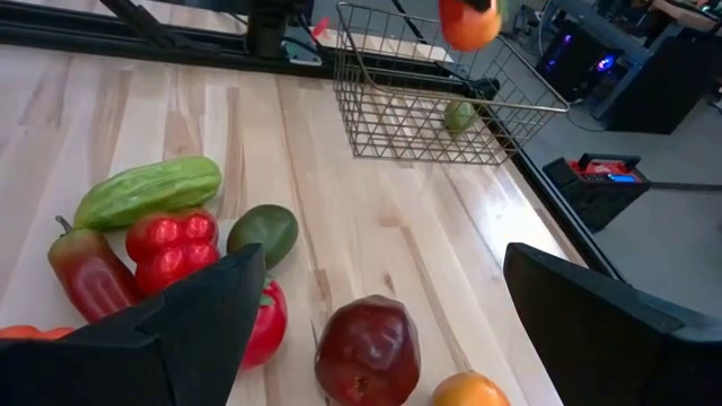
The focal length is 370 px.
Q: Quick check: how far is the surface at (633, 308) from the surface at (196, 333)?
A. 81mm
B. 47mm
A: A
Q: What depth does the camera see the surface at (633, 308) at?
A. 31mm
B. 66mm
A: B
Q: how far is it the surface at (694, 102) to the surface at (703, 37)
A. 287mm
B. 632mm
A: B
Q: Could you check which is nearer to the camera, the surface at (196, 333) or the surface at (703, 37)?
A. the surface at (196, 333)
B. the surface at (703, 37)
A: A
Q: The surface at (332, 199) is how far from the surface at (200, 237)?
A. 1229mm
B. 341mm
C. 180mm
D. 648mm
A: C
